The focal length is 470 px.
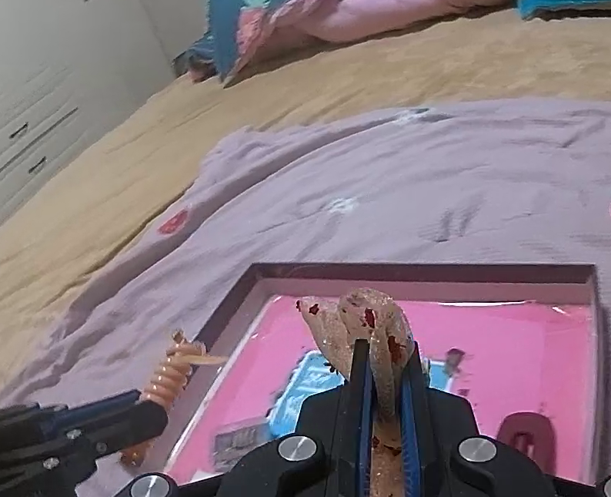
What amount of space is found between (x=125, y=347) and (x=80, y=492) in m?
0.176

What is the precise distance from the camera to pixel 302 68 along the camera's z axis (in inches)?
47.16

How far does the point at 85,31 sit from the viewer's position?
227.5cm

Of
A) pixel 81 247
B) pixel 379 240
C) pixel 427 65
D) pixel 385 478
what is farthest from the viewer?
pixel 427 65

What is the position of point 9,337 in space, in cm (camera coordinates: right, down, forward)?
(-47.1, 13.7, 62.8)

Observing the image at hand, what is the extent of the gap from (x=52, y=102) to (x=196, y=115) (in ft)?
4.828

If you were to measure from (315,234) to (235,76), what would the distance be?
3.456 feet

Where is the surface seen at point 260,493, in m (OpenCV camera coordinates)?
(-0.008, 0.039, 0.068)

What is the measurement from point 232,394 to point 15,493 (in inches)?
10.00

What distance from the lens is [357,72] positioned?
0.996 metres

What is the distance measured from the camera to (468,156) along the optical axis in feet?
1.705

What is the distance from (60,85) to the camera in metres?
2.191

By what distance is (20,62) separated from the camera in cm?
196.6

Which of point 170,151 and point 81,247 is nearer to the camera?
point 81,247

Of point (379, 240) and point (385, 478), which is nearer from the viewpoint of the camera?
point (385, 478)

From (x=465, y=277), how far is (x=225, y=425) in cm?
21.9

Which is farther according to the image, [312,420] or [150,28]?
[150,28]

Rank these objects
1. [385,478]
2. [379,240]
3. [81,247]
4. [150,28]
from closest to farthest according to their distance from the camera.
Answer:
[385,478] < [379,240] < [81,247] < [150,28]

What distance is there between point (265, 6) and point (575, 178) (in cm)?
106.3

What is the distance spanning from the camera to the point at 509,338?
312 mm

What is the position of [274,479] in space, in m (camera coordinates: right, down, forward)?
(-0.006, 0.038, 0.071)

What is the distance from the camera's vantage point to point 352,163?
1.959ft

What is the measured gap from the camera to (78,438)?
17.5 centimetres
